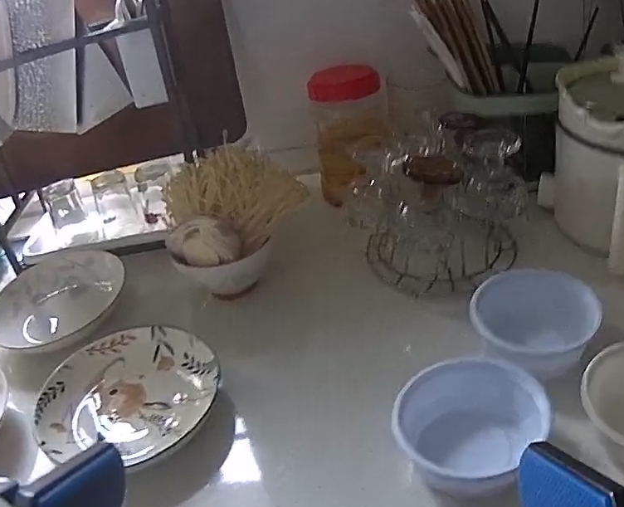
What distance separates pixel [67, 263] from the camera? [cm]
around 74.4 centimeters
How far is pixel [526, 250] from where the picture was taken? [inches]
around 25.9 inches
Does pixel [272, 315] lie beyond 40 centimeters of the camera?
yep
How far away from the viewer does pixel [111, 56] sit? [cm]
around 65.3 centimeters
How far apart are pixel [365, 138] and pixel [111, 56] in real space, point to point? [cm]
around 32.4 centimeters
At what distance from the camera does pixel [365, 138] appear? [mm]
around 759 millimeters
